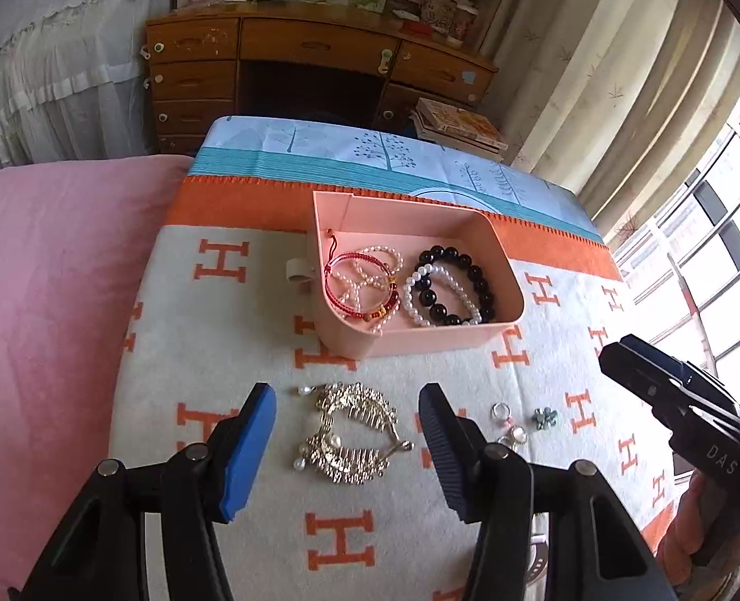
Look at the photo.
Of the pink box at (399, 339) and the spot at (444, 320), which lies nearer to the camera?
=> The pink box at (399, 339).
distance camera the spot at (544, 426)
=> 246 mm.
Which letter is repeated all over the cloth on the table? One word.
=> H
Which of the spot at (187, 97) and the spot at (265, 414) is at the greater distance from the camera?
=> The spot at (187, 97).
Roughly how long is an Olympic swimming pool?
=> 50 meters
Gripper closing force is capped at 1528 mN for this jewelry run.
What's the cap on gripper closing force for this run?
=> The closing force is capped at 1528 mN.
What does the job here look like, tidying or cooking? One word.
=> tidying
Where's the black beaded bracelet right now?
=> in the pink box
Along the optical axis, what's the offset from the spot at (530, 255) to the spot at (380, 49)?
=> 402 mm.
